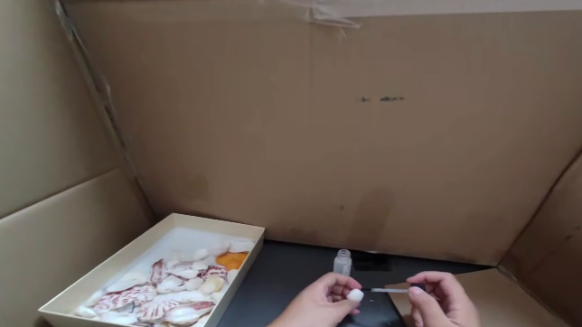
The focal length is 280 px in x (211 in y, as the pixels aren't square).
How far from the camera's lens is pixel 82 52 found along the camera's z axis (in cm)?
39.7

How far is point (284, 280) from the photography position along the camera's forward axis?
0.398 meters

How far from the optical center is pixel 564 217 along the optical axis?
29.2 centimetres

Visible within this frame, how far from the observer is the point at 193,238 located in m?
0.465

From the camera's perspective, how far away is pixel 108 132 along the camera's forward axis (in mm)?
417

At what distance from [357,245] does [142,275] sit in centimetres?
31.3

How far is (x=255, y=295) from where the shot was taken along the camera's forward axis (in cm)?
36.4

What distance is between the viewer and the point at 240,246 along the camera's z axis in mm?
452

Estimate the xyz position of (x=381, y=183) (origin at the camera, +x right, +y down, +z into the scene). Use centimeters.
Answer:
(12.3, 3.5, 38.3)

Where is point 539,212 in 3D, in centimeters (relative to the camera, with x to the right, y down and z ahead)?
(31.1, 7.6, 32.3)

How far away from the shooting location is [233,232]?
48.9 cm

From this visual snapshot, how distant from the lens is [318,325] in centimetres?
22.7

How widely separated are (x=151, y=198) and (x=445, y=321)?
0.472 m

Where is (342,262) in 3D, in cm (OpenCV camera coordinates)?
(6.9, 17.3, 35.0)
